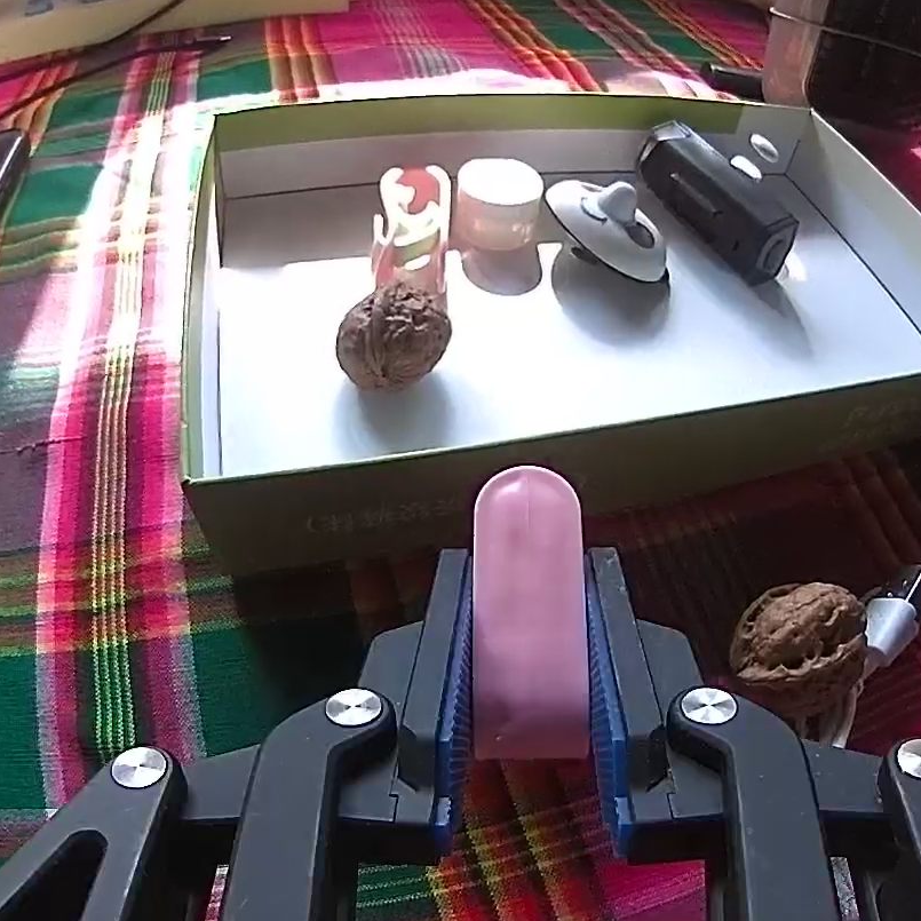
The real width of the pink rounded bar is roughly 1.7 centimetres.
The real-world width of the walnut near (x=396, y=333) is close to 2.9 centimetres.
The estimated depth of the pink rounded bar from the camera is 10.2 centimetres.
